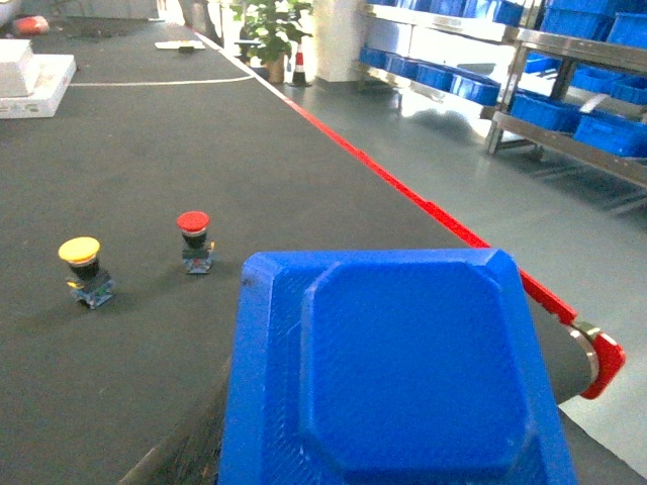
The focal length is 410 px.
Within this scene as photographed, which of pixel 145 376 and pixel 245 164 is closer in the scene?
pixel 145 376

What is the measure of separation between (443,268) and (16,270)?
0.622m

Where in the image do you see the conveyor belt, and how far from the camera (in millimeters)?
[153,152], 875 millimeters

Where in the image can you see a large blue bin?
(394, 375)

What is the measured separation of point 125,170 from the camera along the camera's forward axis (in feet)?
2.607

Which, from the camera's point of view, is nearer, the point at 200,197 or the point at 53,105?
the point at 200,197

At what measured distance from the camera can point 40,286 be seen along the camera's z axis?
49.9 cm

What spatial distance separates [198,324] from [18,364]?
0.570 feet

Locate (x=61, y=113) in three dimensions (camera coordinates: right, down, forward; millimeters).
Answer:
(-685, -353, 1027)

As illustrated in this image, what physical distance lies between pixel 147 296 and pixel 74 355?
10.2cm

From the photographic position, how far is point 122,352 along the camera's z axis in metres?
0.427

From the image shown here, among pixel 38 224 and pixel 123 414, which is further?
pixel 38 224

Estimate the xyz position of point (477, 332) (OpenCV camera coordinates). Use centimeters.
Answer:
(2.2, 1.2, 6.3)

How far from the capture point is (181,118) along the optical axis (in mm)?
1067

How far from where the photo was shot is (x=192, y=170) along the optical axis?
817 mm

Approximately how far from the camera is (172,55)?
1.742 meters

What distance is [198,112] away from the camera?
3.659 ft

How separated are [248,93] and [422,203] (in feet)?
2.644

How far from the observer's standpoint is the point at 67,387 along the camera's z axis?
38.9cm
